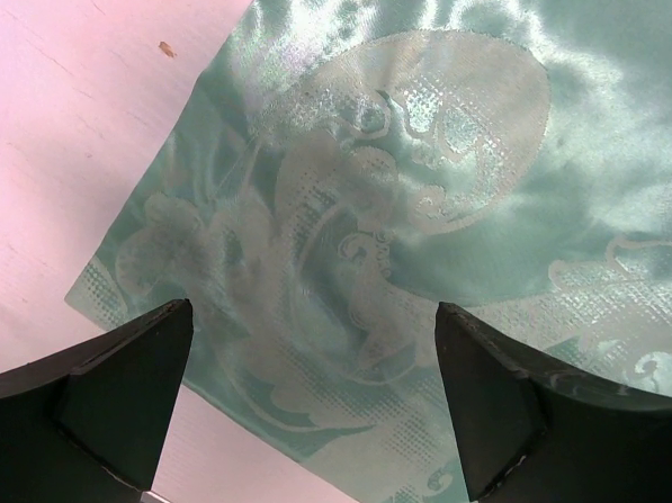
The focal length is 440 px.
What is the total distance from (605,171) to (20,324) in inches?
10.57

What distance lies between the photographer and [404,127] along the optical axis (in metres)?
0.161

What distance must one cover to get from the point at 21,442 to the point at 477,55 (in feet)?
0.530

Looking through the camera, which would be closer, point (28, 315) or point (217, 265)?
point (217, 265)

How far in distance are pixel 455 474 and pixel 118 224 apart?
0.205 metres

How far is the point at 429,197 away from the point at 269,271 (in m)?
0.072

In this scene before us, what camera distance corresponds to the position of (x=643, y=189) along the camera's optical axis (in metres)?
0.170

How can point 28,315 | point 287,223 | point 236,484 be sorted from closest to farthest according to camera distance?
point 287,223
point 28,315
point 236,484

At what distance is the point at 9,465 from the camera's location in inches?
2.53

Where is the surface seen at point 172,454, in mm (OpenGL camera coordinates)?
(-90, -112, -237)

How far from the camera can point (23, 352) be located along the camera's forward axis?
21.8 cm

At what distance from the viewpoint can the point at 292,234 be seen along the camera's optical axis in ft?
0.587

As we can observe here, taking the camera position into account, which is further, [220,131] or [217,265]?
[217,265]

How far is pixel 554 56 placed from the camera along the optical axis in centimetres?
15.2

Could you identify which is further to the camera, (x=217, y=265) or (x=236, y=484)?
(x=236, y=484)

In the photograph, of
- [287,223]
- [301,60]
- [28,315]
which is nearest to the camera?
[301,60]

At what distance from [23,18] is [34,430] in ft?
0.526

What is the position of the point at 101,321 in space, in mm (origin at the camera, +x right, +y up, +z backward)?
(-111, -33, -206)

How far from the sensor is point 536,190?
0.562ft

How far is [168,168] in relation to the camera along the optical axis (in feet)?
0.574

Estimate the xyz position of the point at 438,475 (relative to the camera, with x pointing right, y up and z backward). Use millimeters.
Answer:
(54, -117, -228)

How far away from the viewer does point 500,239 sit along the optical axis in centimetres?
17.8

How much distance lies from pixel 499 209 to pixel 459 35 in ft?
0.214
